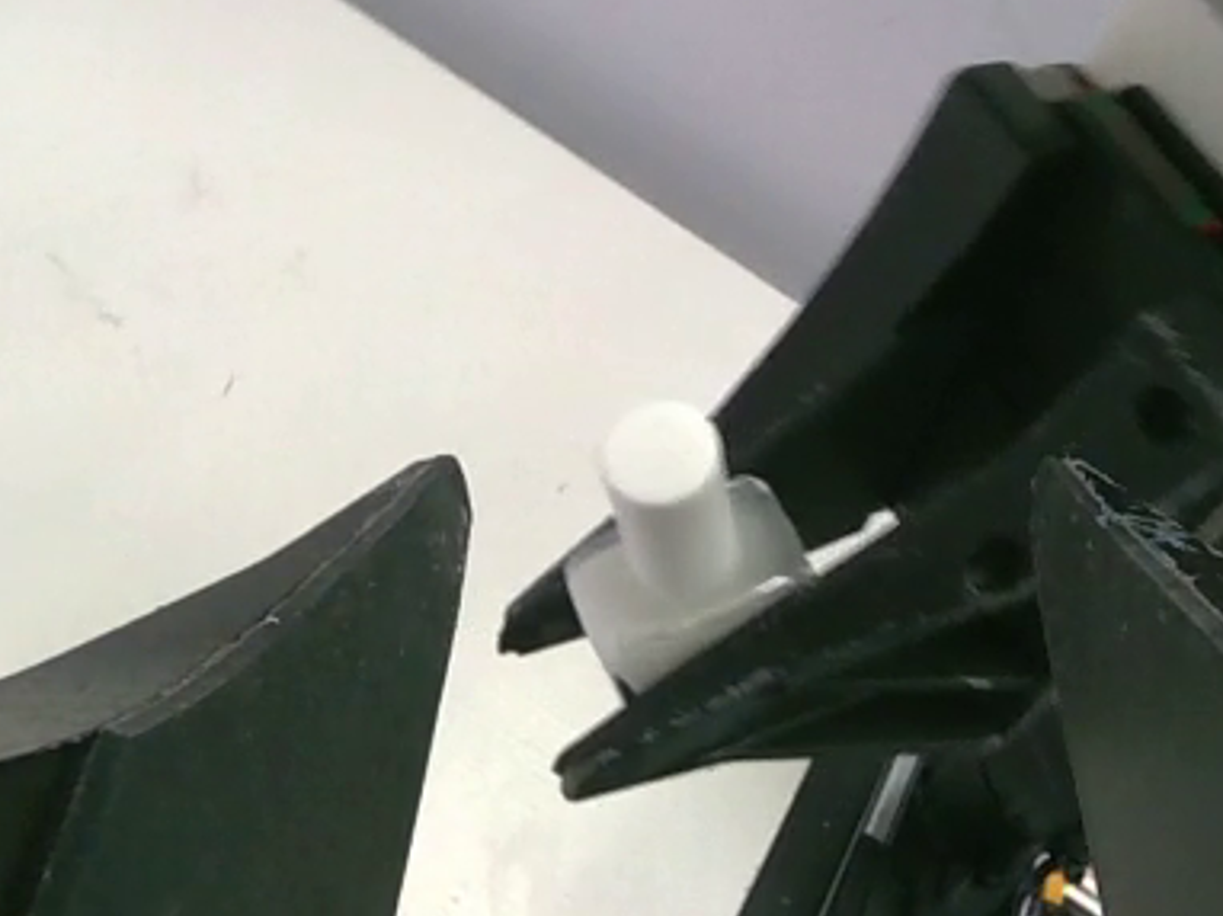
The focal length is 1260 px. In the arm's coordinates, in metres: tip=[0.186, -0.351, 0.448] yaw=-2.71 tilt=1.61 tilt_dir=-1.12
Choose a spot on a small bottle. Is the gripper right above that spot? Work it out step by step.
Small bottle: pixel (702, 546)
Where the gripper would land: (608, 694)
Gap right in the image: about 0.005 m
Gap up in the image: about 0.012 m
Image right, in the arm's axes = (cos(yaw), sin(yaw)) = (cos(-2.71), sin(-2.71)) = (-0.908, -0.418)
Image up, in the arm's axes = (-sin(yaw), cos(yaw)) = (0.418, -0.908)
Move = gap right * image right + gap up * image up = 0.005 * (-0.908, -0.418) + 0.012 * (0.418, -0.908) = (0.000, -0.013) m
Goal = tip + move = (0.186, -0.351) + (0.000, -0.013) = (0.186, -0.364) m
Distance to move = sqrt(0.000^2 + (-0.013)^2) = 0.013 m
Lined up (within 0.02 m)? 0.013 < 0.02, so yes
